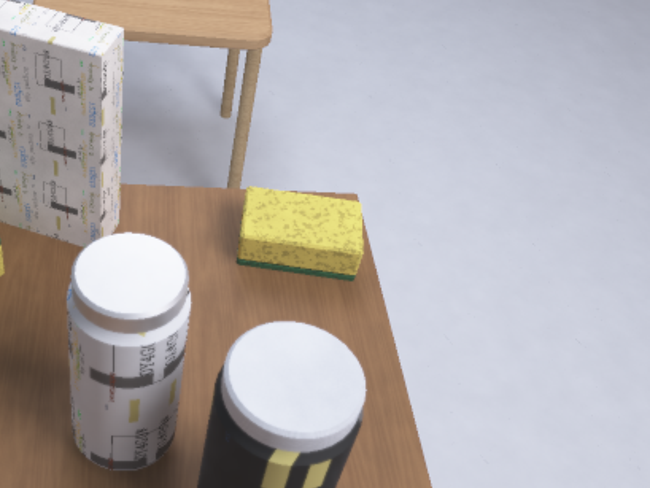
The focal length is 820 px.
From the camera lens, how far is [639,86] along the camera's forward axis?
2519 millimetres

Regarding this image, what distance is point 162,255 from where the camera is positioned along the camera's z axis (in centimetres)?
41.7

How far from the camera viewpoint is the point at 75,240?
1.981 ft

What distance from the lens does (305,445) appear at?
14.26 inches

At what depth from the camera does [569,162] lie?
7.169 feet

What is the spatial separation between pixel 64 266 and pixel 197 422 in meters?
0.164

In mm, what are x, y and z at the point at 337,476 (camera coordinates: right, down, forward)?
(6, 112, 401)

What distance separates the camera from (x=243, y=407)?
0.361 m

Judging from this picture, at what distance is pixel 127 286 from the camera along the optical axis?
0.397m

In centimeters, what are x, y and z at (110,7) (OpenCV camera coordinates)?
(-39.0, -43.3, 146.6)

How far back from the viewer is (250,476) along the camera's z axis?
1.245 feet

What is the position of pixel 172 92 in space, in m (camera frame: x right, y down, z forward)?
(-0.394, -0.391, 2.097)

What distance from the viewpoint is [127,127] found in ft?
6.434
